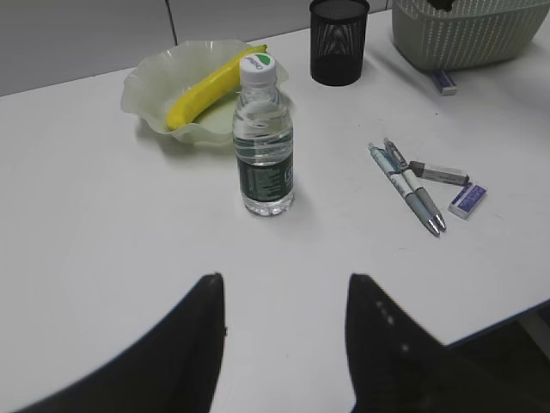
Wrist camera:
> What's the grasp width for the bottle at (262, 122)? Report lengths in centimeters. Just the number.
5.5
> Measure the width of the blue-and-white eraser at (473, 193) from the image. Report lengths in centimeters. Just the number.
2.2
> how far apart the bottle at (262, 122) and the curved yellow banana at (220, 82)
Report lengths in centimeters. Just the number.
21.4
